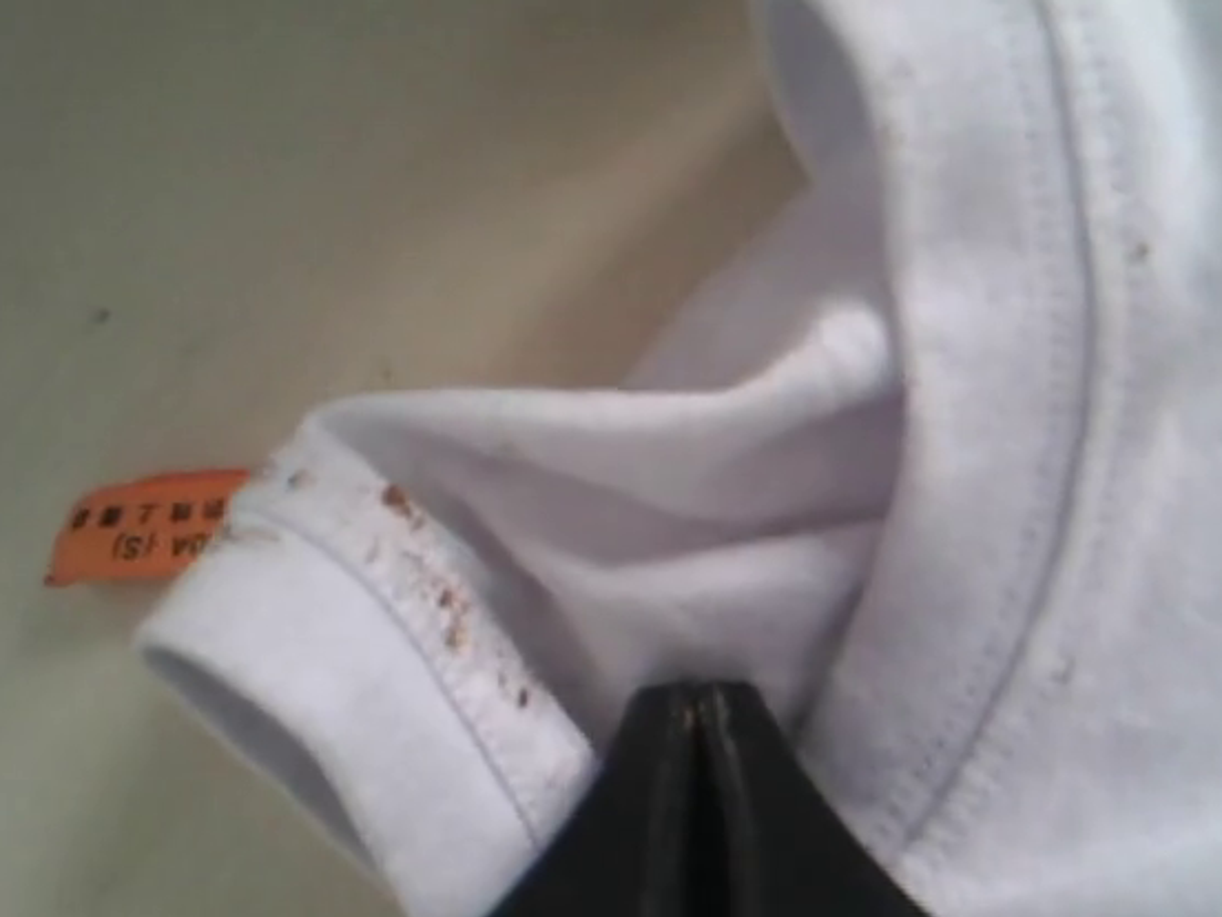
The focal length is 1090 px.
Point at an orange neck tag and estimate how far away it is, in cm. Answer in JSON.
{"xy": [149, 519], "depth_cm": 14.7}
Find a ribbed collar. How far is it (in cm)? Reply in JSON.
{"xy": [357, 663], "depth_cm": 12.4}
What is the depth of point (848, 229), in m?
0.132
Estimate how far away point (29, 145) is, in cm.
15.9
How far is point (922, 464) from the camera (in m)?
0.127
